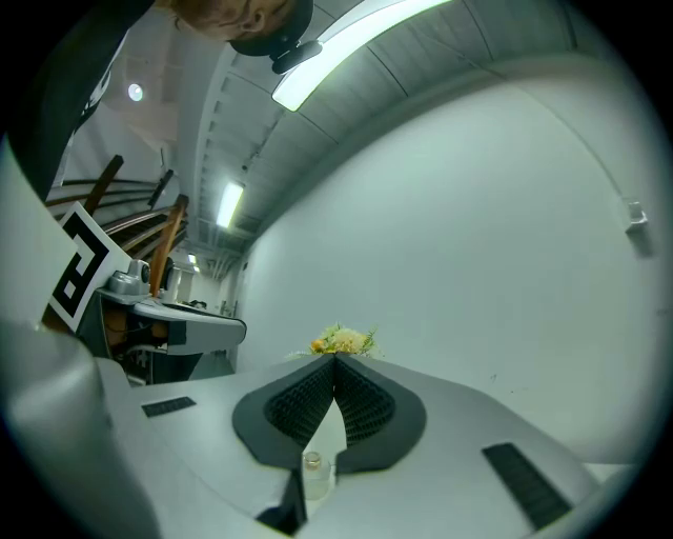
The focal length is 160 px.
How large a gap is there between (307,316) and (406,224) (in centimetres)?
68.2

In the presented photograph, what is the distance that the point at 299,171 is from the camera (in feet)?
5.35

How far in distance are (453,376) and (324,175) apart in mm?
1507

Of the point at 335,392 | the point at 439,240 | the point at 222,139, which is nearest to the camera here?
the point at 335,392

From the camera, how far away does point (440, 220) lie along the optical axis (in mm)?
468

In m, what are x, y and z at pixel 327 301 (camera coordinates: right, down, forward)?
(-0.058, 0.166, 0.775)

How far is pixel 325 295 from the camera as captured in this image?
801mm

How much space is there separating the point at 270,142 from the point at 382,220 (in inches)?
58.16

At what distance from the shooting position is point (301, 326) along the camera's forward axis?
2.878 ft

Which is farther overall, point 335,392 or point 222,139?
point 222,139

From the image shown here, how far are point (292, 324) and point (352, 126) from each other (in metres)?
1.64

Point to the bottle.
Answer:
(311,470)

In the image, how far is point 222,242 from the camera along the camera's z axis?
3055 mm

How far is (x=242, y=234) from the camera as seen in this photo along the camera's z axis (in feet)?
9.16

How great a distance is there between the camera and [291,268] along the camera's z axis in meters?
1.16

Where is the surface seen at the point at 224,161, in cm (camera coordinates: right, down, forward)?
(-133.8, -124.5, 140.2)

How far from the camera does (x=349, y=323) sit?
637 mm

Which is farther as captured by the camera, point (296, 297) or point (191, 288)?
point (191, 288)
